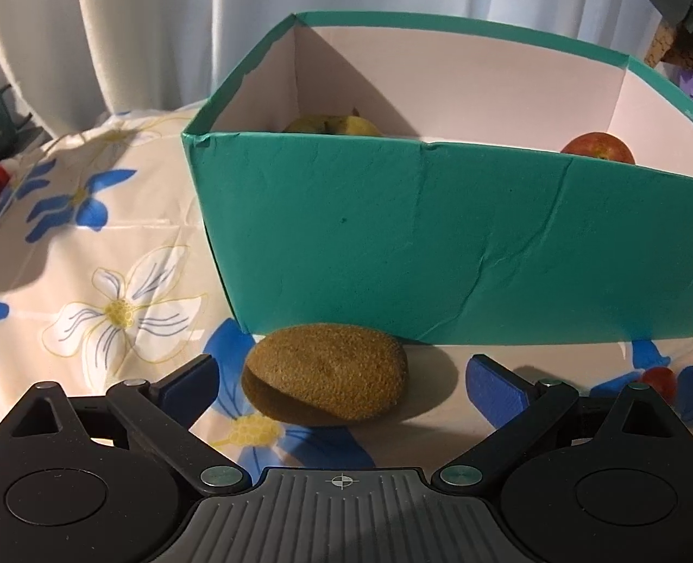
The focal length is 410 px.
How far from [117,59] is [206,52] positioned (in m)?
0.100

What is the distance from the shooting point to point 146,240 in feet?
0.786

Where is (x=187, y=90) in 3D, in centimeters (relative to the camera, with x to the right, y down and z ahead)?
(-18.3, -21.8, 40.5)

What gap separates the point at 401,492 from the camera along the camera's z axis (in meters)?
0.059

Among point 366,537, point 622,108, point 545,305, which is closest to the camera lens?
point 366,537

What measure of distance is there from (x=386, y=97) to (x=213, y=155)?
0.718 ft

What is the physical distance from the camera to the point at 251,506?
0.180 feet

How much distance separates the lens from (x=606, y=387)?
0.554ft

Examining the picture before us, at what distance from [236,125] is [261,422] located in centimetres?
12.9

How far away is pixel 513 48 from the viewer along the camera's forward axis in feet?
0.827

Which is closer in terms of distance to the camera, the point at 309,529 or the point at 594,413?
the point at 309,529

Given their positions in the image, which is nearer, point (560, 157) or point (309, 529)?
point (309, 529)

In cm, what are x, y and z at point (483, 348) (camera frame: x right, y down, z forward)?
(6.6, 3.3, 18.8)

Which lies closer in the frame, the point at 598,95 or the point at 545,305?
the point at 545,305

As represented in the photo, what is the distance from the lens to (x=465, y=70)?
272mm

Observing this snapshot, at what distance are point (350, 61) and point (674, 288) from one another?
10.36 inches

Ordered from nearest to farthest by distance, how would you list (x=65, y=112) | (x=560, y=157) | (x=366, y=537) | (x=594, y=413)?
(x=366, y=537) → (x=594, y=413) → (x=560, y=157) → (x=65, y=112)

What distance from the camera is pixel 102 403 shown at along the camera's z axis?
0.278 feet

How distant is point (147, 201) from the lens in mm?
266

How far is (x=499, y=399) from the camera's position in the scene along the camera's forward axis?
114mm

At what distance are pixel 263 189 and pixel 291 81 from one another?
0.601 feet

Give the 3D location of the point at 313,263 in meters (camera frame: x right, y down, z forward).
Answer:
(-0.012, -0.007, 0.151)

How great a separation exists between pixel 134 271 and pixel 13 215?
0.578 feet
